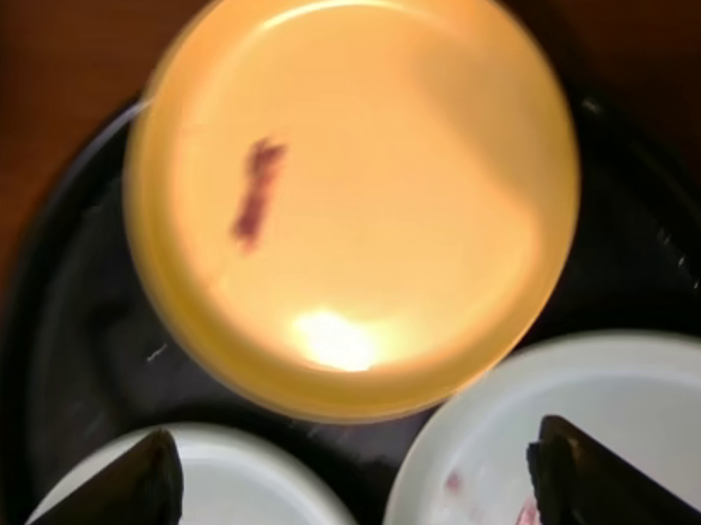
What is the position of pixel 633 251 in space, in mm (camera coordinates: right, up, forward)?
(111, 4, 219)

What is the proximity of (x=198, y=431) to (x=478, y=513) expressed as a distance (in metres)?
0.126

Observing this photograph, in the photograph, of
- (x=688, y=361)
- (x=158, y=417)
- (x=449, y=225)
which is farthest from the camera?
(x=158, y=417)

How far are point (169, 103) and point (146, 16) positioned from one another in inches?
3.34

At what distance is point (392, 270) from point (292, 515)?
118mm

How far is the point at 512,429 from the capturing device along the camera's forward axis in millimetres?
221

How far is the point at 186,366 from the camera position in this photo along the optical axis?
270 mm

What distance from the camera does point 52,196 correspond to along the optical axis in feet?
0.888

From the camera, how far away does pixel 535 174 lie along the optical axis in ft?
0.678

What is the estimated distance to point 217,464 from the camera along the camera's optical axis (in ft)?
0.833

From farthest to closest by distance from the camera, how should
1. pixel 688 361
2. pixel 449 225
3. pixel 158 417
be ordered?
pixel 158 417 > pixel 449 225 > pixel 688 361

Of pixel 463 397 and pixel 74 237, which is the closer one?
pixel 463 397

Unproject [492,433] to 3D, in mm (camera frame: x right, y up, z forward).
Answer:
(56, -68, 222)

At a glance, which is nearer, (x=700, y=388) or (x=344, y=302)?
(x=700, y=388)

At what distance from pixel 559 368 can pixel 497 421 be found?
0.109ft

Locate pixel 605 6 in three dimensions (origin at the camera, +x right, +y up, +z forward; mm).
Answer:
(105, 106, 230)

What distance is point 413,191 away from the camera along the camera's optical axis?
0.753 feet

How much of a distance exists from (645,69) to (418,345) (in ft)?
0.474

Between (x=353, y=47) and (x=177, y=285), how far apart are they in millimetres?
129

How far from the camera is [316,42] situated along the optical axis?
22.7 cm

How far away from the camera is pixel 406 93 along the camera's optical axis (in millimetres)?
225

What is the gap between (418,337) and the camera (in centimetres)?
23.2

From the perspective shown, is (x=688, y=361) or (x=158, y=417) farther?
(x=158, y=417)
